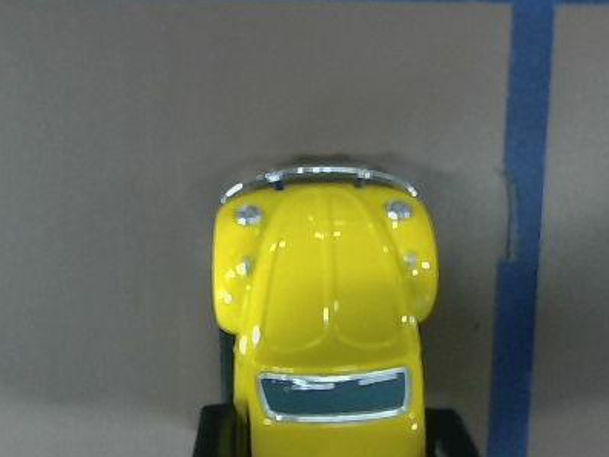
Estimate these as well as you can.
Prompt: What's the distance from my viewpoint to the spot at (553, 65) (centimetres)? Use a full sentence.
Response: The spot at (553, 65) sits 16.7 centimetres from the camera.

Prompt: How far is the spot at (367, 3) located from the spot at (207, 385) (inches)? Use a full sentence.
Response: The actual distance between the spot at (367, 3) and the spot at (207, 385) is close to 3.9 inches.

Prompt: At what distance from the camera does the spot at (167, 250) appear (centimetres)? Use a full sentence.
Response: Seen from the camera, the spot at (167, 250) lies at a depth of 17.1 centimetres.

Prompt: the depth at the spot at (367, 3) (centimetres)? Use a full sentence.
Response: The distance between the lens and the spot at (367, 3) is 16.1 centimetres.

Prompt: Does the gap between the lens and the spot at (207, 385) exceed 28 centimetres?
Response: No.

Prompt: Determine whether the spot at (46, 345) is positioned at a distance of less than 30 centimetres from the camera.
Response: Yes.

